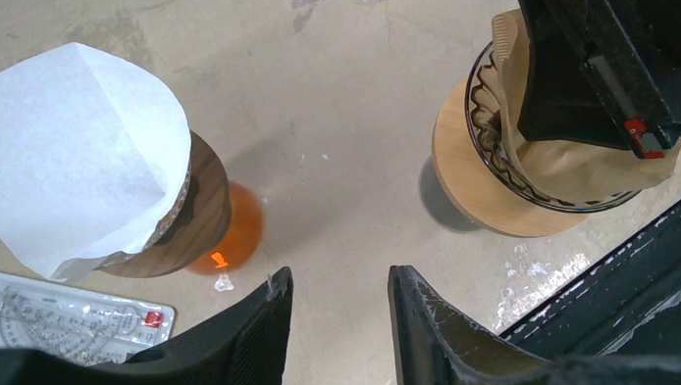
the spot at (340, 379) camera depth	370 millimetres
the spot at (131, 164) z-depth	243 millimetres
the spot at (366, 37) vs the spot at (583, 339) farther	The spot at (366, 37)
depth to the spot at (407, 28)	447 millimetres
